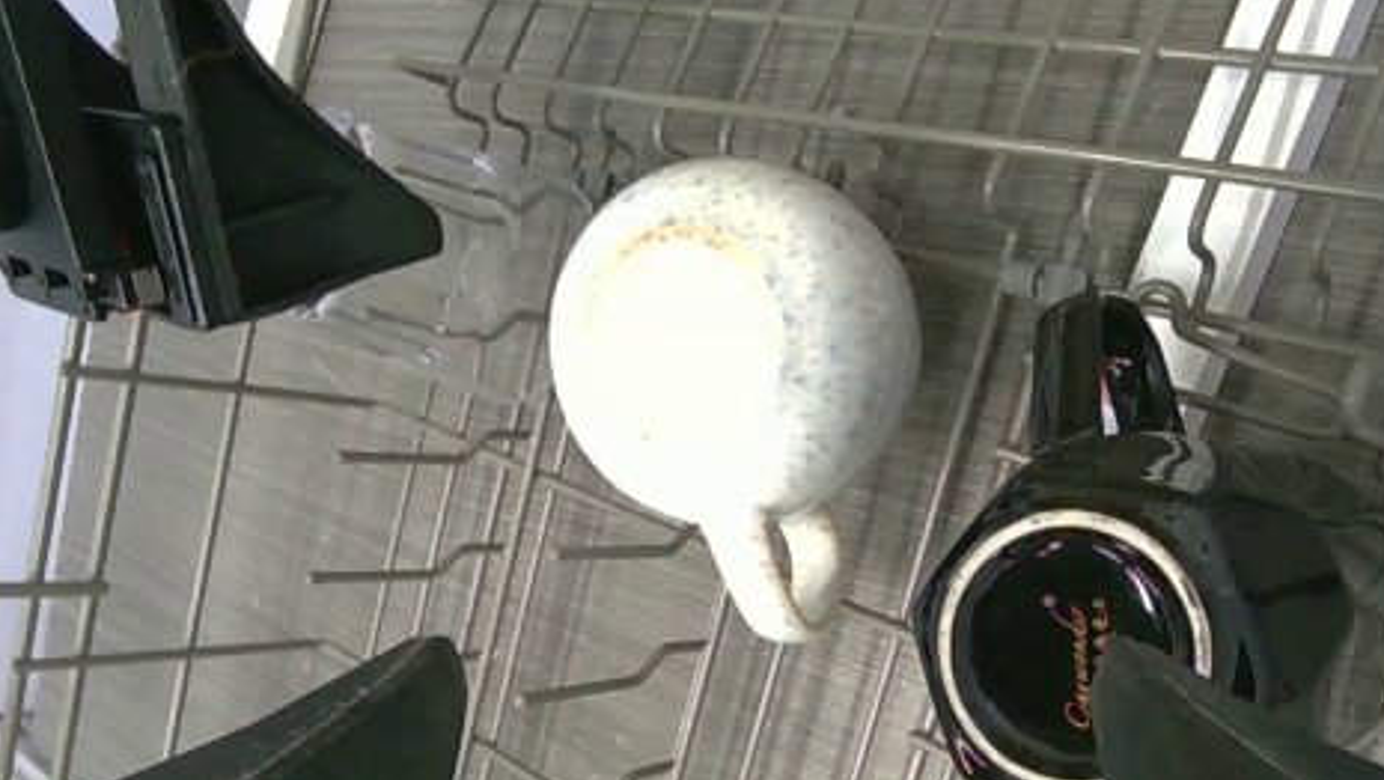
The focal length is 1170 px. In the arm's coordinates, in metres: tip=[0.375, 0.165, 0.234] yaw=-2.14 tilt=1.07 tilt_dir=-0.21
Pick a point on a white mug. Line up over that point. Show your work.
White mug: at (733, 334)
Going straight down, the gripper lands at: (973, 655)
Gap right in the image ≈ -0.074 m
Gap up in the image ≈ 0.074 m
Image right, in the arm's axes = (cos(yaw), sin(yaw)) = (cos(-2.14), sin(-2.14)) = (-0.539, -0.842)
Image up, in the arm's axes = (-sin(yaw), cos(yaw)) = (0.842, -0.539)
Move = gap right × image right + gap up × image up = -0.074 × (-0.539, -0.842) + 0.074 × (0.842, -0.539) = (0.102, 0.022) m
Goal = tip + move = (0.375, 0.165) + (0.102, 0.022) = (0.477, 0.187) m
Distance to move = √(0.102² + 0.022²) = 0.104 m
Lined up before the move (within 0.02 m)? 0.104 ≥ 0.02, so no
